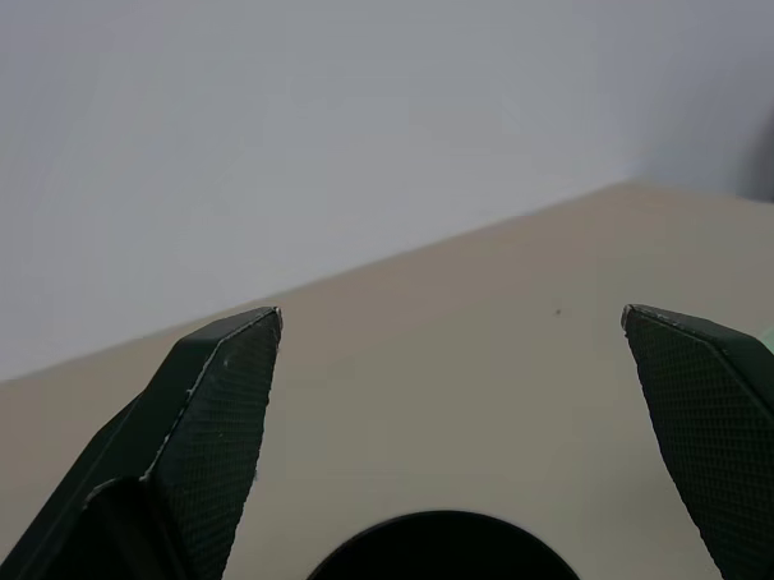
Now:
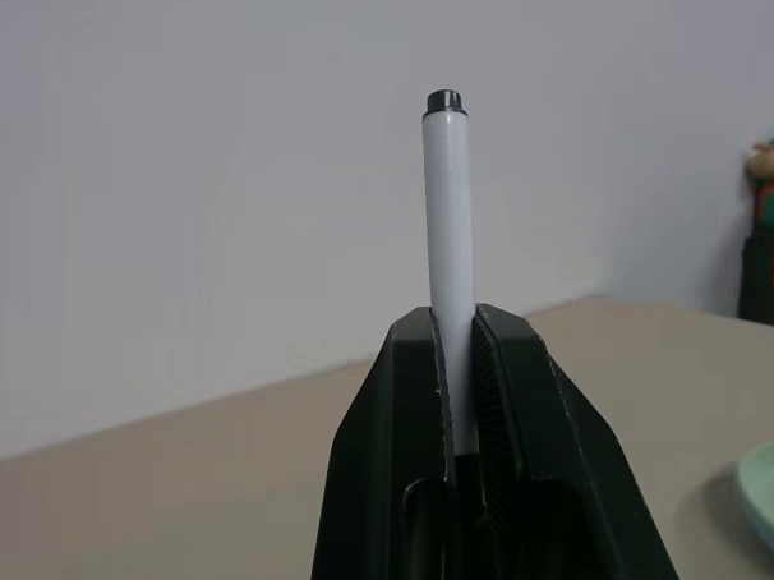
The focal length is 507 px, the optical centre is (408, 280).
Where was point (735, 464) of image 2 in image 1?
hidden
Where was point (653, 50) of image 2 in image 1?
out of view
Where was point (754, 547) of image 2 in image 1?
hidden
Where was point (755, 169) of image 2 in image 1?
out of view
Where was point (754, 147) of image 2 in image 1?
out of view
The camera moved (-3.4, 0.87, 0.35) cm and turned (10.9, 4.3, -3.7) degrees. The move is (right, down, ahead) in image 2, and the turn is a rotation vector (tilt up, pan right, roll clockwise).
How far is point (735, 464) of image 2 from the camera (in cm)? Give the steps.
Match in image 1: hidden, so can't triangulate
Estimated depth ~ 39.3 cm
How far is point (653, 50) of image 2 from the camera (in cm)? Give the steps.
Match in image 1: out of view, so can't triangulate
Estimated depth ~ 85.8 cm
